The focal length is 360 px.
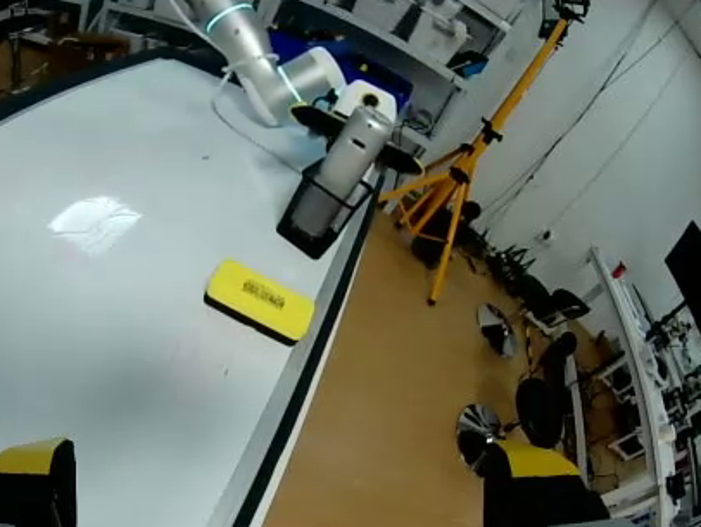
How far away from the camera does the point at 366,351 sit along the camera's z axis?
149.6cm

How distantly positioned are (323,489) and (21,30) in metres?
2.426

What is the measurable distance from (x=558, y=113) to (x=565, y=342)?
167.9cm

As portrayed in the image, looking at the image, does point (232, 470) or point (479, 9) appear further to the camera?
point (479, 9)

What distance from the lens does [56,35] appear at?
151.8 cm

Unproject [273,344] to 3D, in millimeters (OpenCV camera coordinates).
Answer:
(-78, 83, 361)

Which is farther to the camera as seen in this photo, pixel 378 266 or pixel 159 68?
pixel 378 266

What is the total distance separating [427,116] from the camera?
2165 millimetres

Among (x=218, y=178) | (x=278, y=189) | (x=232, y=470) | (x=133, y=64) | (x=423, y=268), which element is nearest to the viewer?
(x=232, y=470)

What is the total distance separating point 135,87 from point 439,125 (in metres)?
1.845

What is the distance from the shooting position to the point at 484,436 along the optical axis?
1.459 m

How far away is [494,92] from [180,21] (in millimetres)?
2001

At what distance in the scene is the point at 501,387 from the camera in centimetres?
181.8

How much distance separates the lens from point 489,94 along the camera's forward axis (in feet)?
6.911

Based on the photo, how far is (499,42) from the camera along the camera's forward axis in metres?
1.598

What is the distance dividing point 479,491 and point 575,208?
7.160ft

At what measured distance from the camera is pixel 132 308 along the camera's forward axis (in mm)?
301

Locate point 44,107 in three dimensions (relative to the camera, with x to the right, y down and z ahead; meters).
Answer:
(-0.488, -0.279, 0.404)

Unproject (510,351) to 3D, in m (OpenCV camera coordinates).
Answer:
(1.012, 0.516, 2.068)

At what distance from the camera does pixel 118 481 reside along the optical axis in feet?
0.653

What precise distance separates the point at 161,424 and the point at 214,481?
0.217ft

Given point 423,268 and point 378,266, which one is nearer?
point 378,266

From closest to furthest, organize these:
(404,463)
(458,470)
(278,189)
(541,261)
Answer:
1. (278,189)
2. (404,463)
3. (458,470)
4. (541,261)
